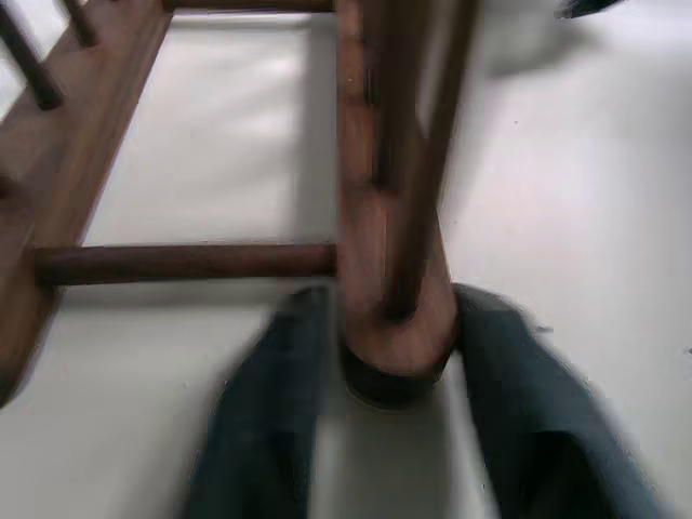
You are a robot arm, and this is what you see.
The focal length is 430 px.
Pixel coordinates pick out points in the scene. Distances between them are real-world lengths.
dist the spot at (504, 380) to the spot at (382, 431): 4 centimeters
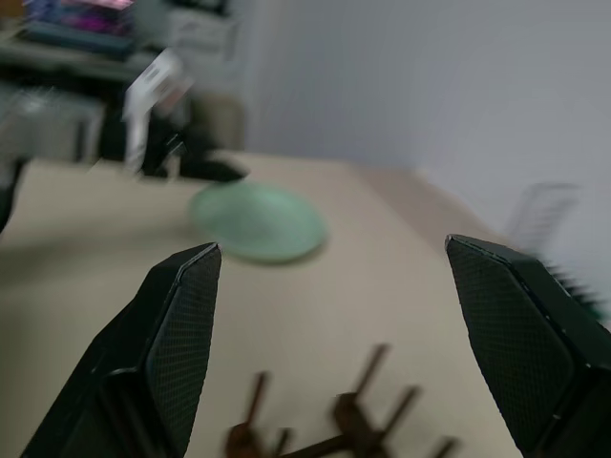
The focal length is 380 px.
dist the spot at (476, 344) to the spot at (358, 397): 27 centimeters
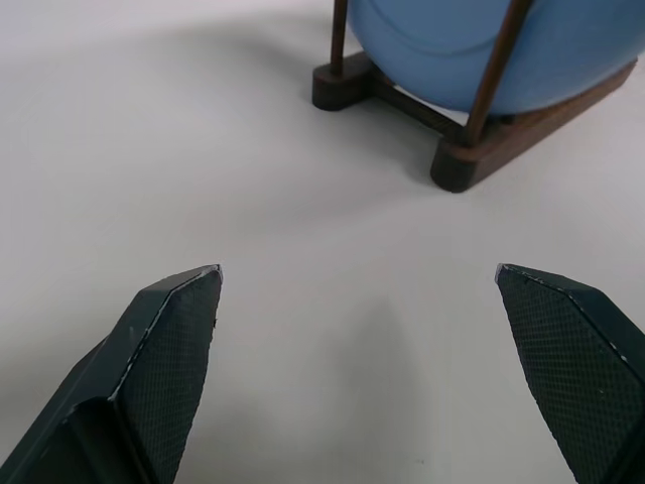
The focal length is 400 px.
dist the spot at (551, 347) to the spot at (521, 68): 13 centimeters
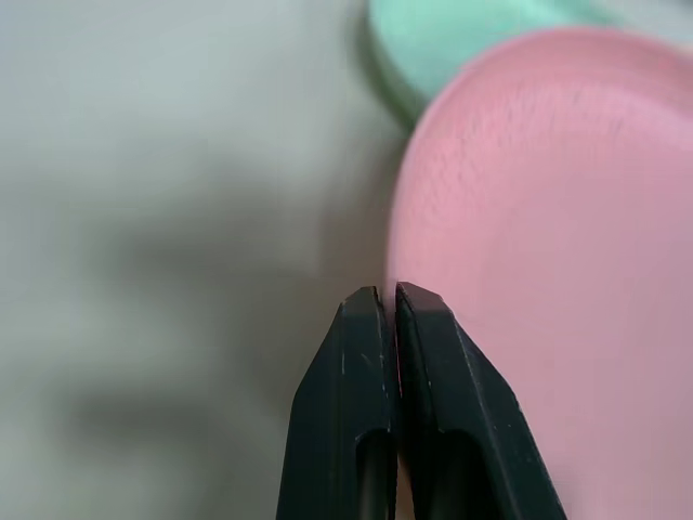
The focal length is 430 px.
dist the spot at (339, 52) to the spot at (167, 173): 11 centimeters
